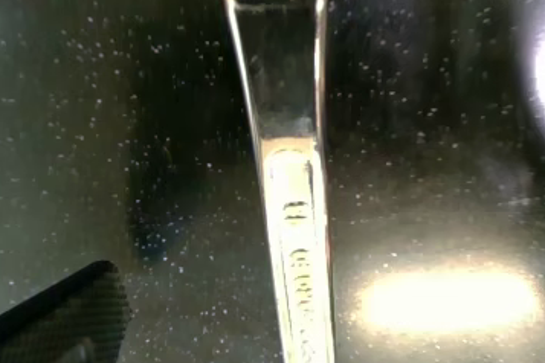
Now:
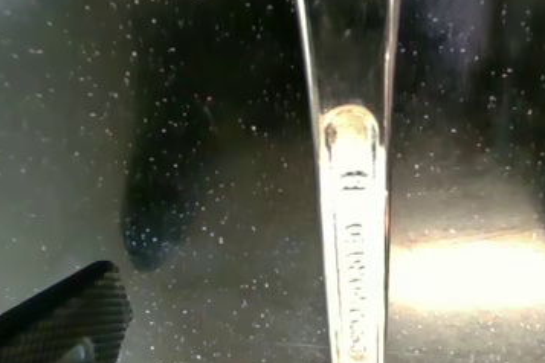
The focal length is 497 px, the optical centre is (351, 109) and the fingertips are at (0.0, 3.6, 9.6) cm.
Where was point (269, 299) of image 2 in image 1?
[228, 325]
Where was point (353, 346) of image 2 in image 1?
out of view
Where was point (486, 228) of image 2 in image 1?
[424, 251]
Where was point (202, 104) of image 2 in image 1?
[161, 144]
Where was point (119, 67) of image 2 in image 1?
[85, 113]
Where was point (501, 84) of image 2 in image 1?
[428, 122]
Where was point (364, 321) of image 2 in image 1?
[314, 341]
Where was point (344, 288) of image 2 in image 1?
[293, 310]
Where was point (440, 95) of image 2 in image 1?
[374, 132]
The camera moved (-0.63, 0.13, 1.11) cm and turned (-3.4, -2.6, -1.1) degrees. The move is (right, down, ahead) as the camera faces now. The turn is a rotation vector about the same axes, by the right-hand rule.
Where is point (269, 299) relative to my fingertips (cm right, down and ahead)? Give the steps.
Same point in image 1: (228, 325)
Lens distortion: small
With the camera's turn undone = (228, 325) rotated by (3.4, 2.6, 1.1) degrees = (251, 287)
Parallax in x = 251 - 269 = -18 px
Pixels from centre = 251 - 351 = -100 px
Depth = (focal length × move right - pixels from centre × move ahead) / parallax = (497 × (-0.63) - (-100) × 1.11) / (-18) = (-313.11 - (-111)) / (-18) = -202.11 / (-18) = 11.2 cm
Right of the camera = (x - centre x) × depth / focal length = (269 - 351) × 11.2 / 497 = -1.8 cm
Down from the camera = (y - centre y) × depth / focal length = (299 - 109) × 11.2 / 497 = 4.3 cm
Offset = (right, down, depth) - fingertips = (-1.8, 4.3, 11.2) - (0.0, 3.6, 9.6) = (-1.8, 0.7, 1.6) cm
Is that point where the fingertips would close? maybe
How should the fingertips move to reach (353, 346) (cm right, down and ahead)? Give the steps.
Same point in image 1: out of view, so can't triangulate
Depth ≈ 10.0 cm
Right of the camera = (x - centre x) × depth / focal length = (353 - 351) × 10.0 / 497 = 0.0 cm
Down from the camera = (y - centre y) × depth / focal length = (346 - 109) × 10.0 / 497 = 4.8 cm
Offset = (right, down, depth) - fingertips = (0.0, 4.8, 10.0) - (0.0, 3.6, 9.6) = (0.0, 1.2, 0.4) cm
Is that point where the fingertips would close? maybe
